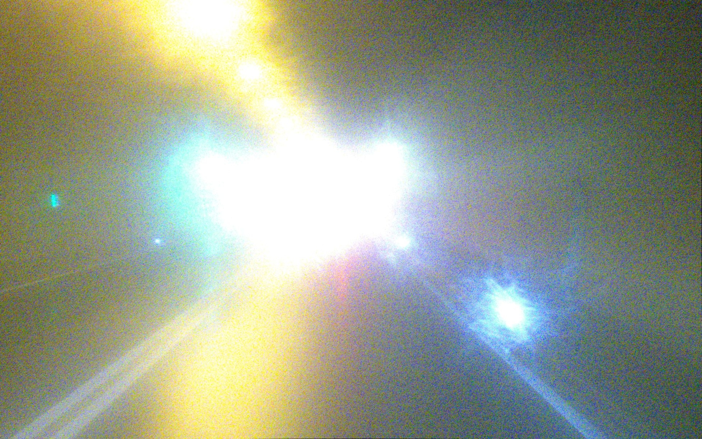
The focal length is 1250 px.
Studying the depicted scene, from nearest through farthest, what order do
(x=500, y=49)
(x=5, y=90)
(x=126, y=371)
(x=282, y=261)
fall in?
(x=126, y=371) < (x=500, y=49) < (x=5, y=90) < (x=282, y=261)

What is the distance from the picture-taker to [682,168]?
39.7ft

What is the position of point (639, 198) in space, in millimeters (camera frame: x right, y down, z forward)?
(3367, -191, 14500)

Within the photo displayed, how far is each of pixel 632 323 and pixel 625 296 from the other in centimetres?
91

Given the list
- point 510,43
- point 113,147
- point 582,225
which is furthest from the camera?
point 113,147

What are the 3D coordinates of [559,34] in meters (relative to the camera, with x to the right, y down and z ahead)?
(3.02, -2.57, 17.95)

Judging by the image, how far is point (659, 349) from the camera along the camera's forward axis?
1217cm

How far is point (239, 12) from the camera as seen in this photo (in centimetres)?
2228

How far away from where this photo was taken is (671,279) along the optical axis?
12336mm

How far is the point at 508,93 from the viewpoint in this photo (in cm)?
2483

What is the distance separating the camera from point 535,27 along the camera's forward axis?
19337mm

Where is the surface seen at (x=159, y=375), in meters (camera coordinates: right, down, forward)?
(-1.69, 1.43, 11.20)

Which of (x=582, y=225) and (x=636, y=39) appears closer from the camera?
(x=636, y=39)

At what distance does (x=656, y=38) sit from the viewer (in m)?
13.1

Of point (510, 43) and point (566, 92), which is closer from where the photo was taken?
point (566, 92)

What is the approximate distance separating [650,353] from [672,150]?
2.14 meters

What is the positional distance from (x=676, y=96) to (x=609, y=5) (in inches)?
87.8

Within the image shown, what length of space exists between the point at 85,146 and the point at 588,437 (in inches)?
1042

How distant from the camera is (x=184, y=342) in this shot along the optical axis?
45.1ft

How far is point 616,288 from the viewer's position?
14.8m

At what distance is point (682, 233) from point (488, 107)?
1613 cm

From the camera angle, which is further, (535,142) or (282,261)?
(282,261)

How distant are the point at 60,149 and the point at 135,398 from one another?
21833 millimetres
